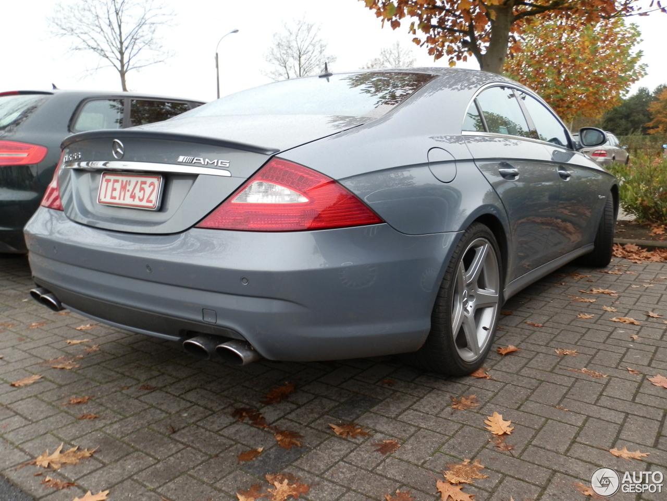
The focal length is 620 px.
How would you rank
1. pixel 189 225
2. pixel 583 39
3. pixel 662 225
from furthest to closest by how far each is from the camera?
pixel 583 39 → pixel 662 225 → pixel 189 225

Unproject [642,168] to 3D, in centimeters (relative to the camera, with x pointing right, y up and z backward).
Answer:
(407, 107, -812)

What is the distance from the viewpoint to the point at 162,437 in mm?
2514

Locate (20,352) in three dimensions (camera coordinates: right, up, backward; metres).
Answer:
(-1.79, -0.58, -3.52)

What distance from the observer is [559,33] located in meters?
20.2

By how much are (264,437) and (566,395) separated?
1.43m

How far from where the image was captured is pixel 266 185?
2250 mm

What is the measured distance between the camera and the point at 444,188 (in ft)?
8.97

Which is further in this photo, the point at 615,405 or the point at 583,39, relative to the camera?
the point at 583,39

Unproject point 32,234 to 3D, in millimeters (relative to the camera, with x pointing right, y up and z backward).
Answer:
(-1438, 78, -2941)

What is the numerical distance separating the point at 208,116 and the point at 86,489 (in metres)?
1.85

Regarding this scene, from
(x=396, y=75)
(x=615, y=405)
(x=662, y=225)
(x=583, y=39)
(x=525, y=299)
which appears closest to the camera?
(x=615, y=405)

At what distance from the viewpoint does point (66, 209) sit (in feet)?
9.39

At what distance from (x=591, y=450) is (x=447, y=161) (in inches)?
53.0

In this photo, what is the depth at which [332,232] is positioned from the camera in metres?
2.26

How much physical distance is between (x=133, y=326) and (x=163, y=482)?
2.27 ft

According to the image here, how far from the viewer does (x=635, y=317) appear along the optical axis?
4.24 metres

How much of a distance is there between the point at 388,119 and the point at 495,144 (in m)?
0.90

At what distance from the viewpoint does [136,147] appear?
8.22 feet

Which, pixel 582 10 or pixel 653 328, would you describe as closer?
pixel 653 328

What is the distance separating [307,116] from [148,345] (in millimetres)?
1743

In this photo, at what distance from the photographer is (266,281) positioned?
219cm

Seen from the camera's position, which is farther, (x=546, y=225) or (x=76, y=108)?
(x=76, y=108)
